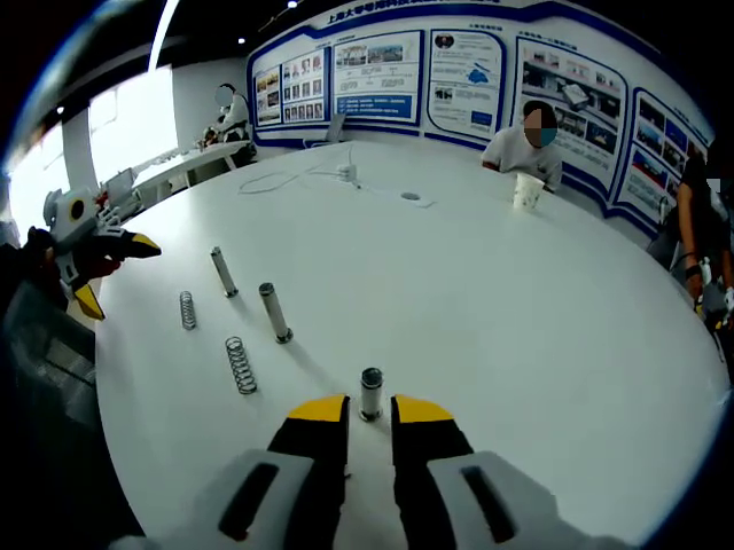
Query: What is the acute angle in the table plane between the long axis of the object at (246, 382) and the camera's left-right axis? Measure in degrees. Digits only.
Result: 57
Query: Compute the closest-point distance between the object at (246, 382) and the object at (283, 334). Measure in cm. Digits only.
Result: 2.9
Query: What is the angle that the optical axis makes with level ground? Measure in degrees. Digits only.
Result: 39
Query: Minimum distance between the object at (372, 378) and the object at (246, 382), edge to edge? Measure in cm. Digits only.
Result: 8.1
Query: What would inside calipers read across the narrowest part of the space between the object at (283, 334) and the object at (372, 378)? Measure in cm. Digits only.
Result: 8.7
